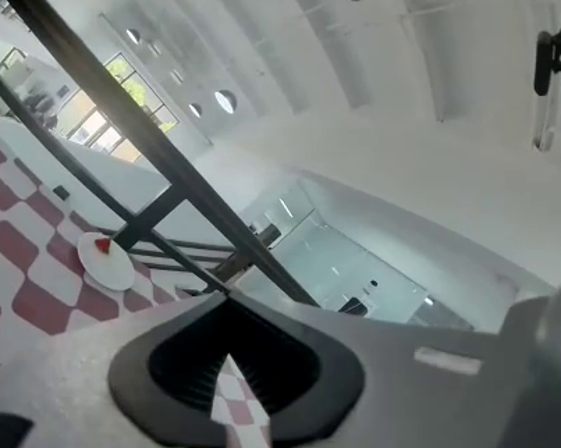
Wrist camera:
Report the point-to-point distance between the spot at [36, 253] and the spot at [93, 277]. Use meters. Digits only.
=> 0.125
I need to know: is the spot at [237, 373] nearer the camera than the spot at [124, 259] is? Answer yes or no.
=> No.
From where the camera is, is the spot at [116, 95] the more distant one compared to the spot at [70, 246]? Answer yes or no.
=> Yes.
What is the depth value of the spot at [198, 196]? Use meters. Digits only.
=> 0.617
